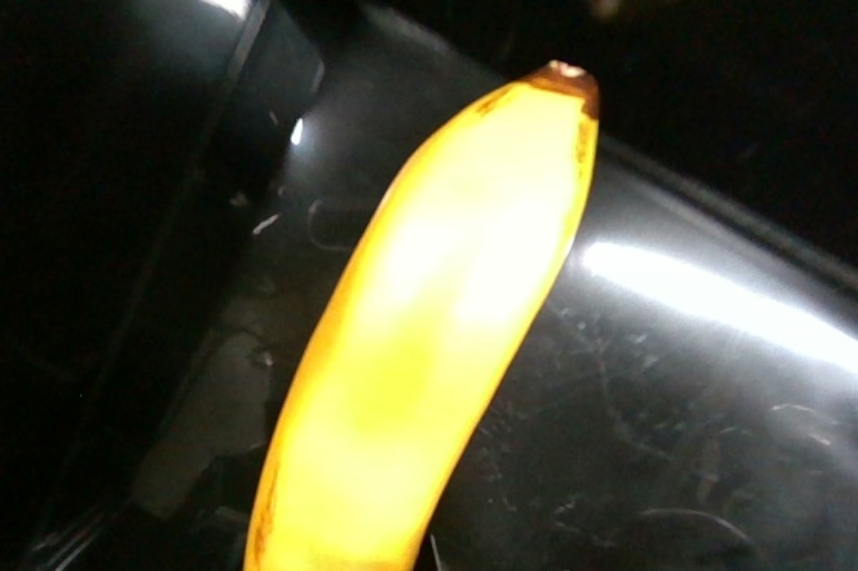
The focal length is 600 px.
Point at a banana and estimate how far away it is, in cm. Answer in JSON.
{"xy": [451, 270], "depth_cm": 9.9}
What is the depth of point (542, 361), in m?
0.162
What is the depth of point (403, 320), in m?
0.101
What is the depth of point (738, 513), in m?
0.166
